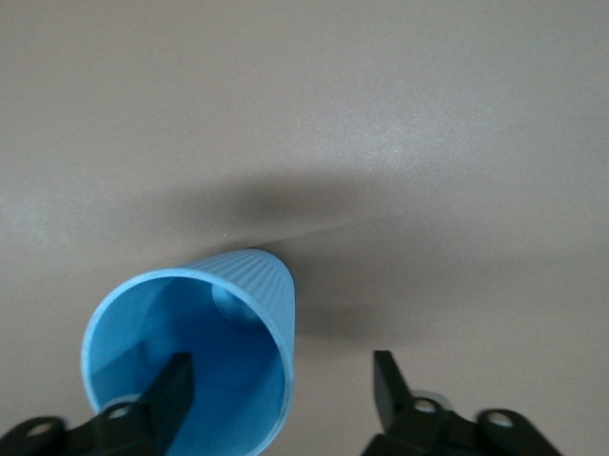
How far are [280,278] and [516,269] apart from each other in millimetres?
145

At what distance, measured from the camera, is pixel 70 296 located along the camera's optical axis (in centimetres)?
25.8

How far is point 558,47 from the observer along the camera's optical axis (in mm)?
203

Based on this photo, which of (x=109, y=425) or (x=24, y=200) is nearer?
(x=109, y=425)

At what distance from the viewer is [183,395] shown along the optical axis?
141 mm

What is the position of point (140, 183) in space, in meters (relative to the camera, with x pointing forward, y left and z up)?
(0.240, 0.109, 0.030)

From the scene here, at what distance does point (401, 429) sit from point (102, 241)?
22.9 cm

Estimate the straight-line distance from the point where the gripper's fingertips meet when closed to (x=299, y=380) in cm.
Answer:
9.7

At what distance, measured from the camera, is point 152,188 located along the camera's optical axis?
9.44 inches

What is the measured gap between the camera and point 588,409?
0.233 m

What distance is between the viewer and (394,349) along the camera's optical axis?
240 millimetres

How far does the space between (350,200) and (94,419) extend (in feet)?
0.550

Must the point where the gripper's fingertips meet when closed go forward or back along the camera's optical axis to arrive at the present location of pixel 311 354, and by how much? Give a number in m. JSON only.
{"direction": "forward", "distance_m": 0.083}

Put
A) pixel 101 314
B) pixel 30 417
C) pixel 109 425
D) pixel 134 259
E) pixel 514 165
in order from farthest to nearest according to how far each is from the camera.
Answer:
pixel 30 417 → pixel 134 259 → pixel 514 165 → pixel 101 314 → pixel 109 425

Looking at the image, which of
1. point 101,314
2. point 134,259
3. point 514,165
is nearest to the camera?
point 101,314

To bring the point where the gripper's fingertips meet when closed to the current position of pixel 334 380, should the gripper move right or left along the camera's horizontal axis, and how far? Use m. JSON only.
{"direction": "right", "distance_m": 0.029}

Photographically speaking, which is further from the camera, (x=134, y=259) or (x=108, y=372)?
(x=134, y=259)

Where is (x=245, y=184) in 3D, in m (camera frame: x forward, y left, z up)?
(0.233, 0.039, 0.028)

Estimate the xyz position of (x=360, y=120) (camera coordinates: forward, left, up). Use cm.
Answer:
(22.0, -3.2, 6.6)

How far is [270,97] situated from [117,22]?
10.7cm

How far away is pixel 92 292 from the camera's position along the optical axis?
0.840ft

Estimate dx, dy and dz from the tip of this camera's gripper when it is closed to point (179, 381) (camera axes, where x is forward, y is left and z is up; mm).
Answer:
(-27, 37, 3)

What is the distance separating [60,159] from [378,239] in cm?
21.6

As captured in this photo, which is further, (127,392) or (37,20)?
(37,20)

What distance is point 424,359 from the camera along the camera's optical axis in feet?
0.784

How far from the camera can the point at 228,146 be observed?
231mm

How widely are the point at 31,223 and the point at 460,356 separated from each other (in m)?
0.303
